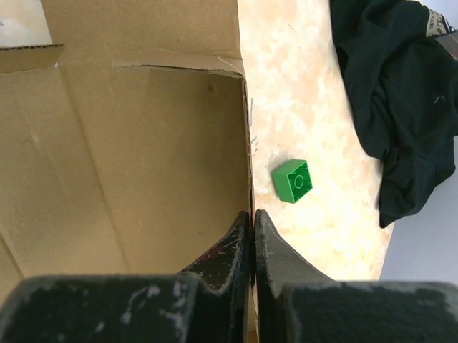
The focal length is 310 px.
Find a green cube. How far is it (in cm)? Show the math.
Pixel: (292, 180)
Edge pixels: (287, 162), (297, 200)
Span in the image = sqrt((297 - 287)^2 + (200 - 162)^2) = 39 px
Physical span: about 3.8 cm
Distance = focal length * physical span / span in the image = 310 * 3.8 / 39 = 30.2 cm
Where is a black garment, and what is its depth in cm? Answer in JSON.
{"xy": [410, 86], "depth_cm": 42.2}
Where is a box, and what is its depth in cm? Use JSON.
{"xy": [104, 189], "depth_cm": 17.7}
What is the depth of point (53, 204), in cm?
16.1
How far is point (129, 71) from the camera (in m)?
0.14
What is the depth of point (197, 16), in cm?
12.4
